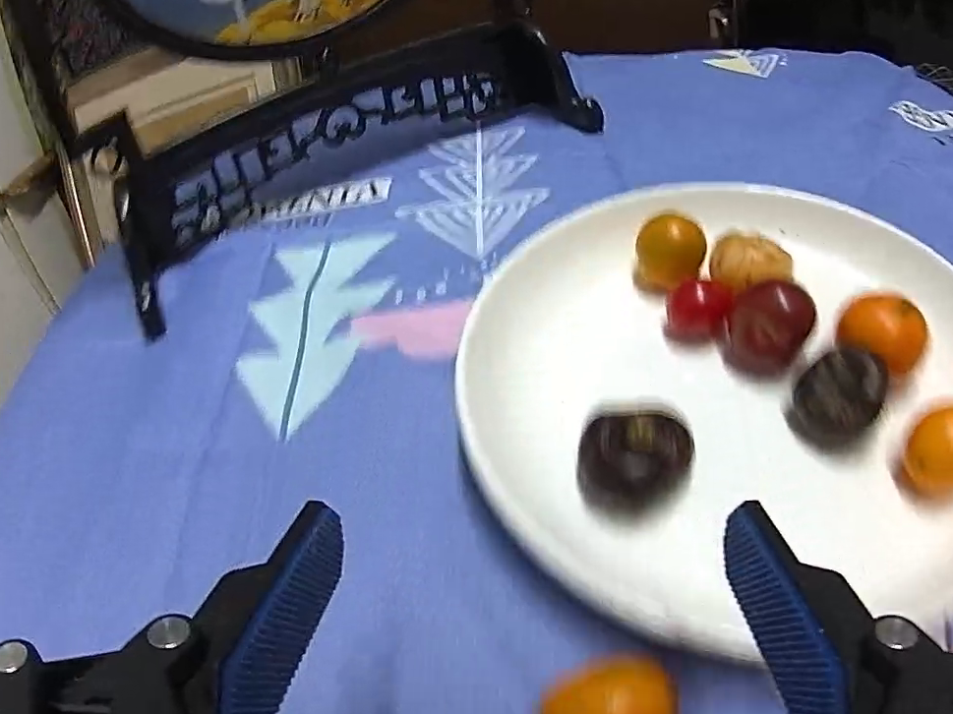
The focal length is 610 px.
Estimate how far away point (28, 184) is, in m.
0.96
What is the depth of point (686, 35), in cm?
106.3
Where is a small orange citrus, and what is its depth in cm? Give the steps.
Pixel: (669, 246)
Edge pixels: (635, 253), (705, 253)
Apparent span = 705 - 635 = 70 px
Actual span ≈ 3.4 cm
Distance = focal length × actual span / apparent span = 610 × 3.4 / 70 = 29.6 cm
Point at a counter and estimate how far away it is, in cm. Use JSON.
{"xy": [148, 477], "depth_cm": 25.4}
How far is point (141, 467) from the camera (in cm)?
25.9
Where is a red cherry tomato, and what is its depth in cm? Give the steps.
Pixel: (698, 307)
Edge pixels: (697, 344), (699, 279)
Apparent span = √((699 - 697)² + (344 - 279)²) = 65 px
Actual span ≈ 2.9 cm
Distance = focal length × actual span / apparent span = 610 × 2.9 / 65 = 27.2 cm
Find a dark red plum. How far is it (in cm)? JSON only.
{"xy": [772, 325], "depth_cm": 23.3}
